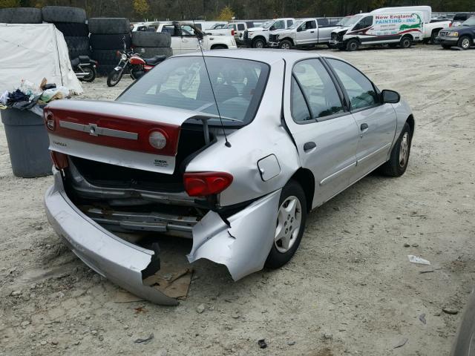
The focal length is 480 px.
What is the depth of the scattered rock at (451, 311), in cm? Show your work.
Endpoints: (441, 309), (458, 312)
True span ≈ 11.5 cm
Apparent span = sqrt((458 - 441)^2 + (312 - 309)^2) = 17 px
Distance from the camera = focal length * true span / apparent span = 480 * 11.5 / 17 = 324.7 cm
